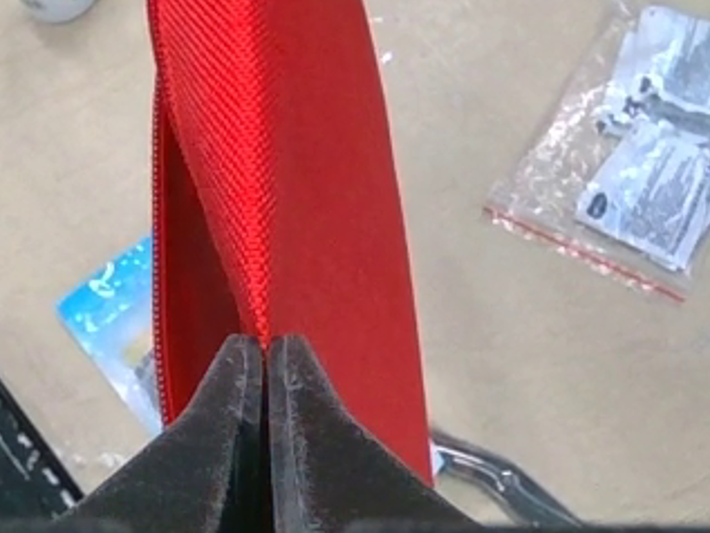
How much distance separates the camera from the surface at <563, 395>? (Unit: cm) Approximately 39.5cm.
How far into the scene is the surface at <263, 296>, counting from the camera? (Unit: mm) Approximately 146mm.
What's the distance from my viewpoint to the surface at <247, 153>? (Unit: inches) Approximately 6.1in.
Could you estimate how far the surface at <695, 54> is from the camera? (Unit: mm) Approximately 417mm.
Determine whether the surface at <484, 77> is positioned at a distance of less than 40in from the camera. Yes.
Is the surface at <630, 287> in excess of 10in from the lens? Yes.
